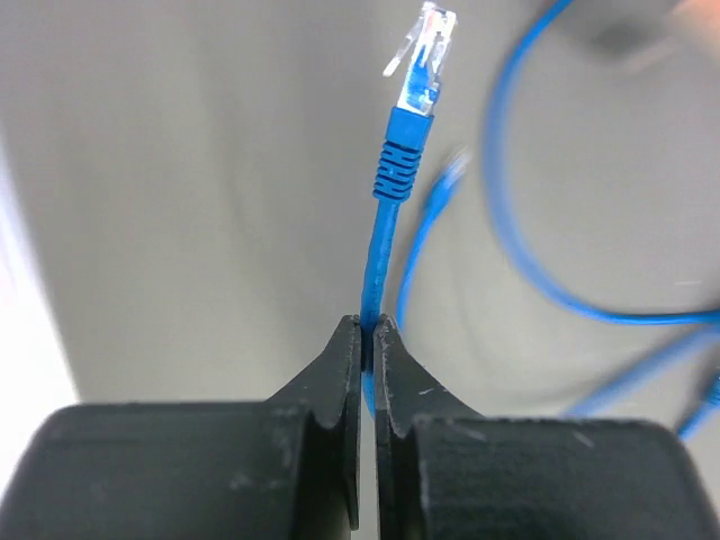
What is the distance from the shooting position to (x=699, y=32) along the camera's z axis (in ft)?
0.90

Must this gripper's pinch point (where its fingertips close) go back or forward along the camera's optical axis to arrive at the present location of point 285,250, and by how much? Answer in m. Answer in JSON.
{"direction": "forward", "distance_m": 0.161}

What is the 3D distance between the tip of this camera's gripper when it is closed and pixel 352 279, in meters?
0.16

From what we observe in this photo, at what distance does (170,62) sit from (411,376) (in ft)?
0.97

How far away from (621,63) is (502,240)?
0.442ft

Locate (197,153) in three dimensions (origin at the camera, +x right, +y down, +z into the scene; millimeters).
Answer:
(-116, -81, 302)

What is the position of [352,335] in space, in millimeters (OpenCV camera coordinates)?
(-4, 18, 122)

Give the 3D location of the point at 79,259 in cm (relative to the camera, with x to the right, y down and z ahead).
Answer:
(-20.9, -0.8, 31.8)

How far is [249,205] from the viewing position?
30.6 centimetres

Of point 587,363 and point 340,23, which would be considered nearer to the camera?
point 340,23

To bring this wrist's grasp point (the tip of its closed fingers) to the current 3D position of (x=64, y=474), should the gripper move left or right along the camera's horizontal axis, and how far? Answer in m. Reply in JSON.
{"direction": "left", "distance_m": 0.022}

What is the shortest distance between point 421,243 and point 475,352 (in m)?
0.09

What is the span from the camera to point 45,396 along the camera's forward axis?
13.68 inches

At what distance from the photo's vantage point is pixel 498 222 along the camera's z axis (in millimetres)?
300

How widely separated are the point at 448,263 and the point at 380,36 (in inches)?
6.17

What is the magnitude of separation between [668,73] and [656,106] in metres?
0.02

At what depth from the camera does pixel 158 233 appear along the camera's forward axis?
0.31 meters

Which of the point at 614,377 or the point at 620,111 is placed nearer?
the point at 620,111

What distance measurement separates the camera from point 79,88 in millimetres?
299

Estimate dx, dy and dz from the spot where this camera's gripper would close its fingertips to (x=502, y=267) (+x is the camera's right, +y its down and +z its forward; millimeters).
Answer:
(94, -22, 155)

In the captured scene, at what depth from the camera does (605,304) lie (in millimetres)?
305

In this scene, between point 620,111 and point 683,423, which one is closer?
point 620,111

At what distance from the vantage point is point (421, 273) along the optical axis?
0.31 metres

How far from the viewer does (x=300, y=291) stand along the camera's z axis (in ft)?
1.03

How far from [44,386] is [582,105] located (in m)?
0.45
